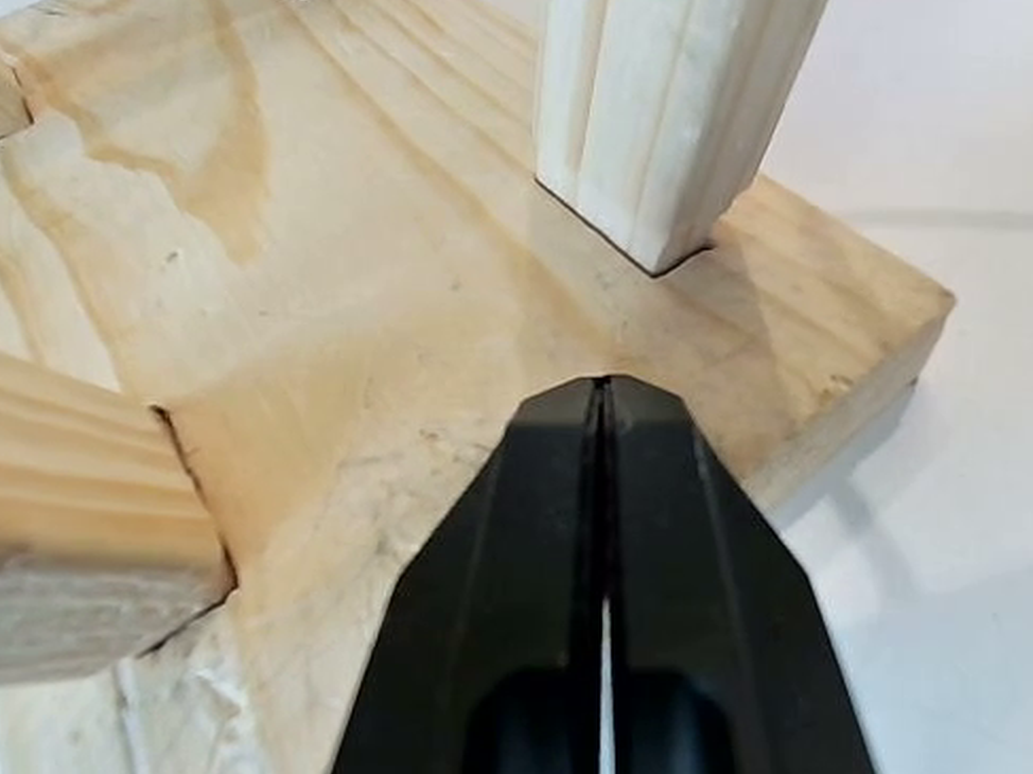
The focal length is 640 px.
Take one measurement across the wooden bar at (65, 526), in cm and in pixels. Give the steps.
Physical span ≈ 4.1 cm
Edge pixels: (65, 378), (65, 677)
Span in pixels = 677 - 378 = 299 px
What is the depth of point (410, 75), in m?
0.163
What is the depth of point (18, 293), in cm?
13.2
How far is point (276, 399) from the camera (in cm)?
11.2
